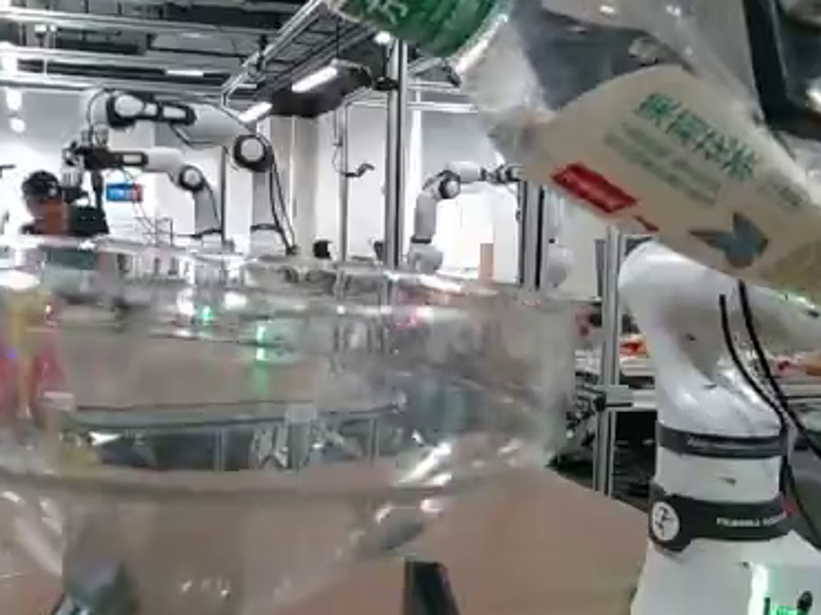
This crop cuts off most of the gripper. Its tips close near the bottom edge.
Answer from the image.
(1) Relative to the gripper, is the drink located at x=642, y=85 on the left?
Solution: Nope.
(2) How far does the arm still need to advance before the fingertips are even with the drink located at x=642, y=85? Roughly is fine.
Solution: 0.04m more.
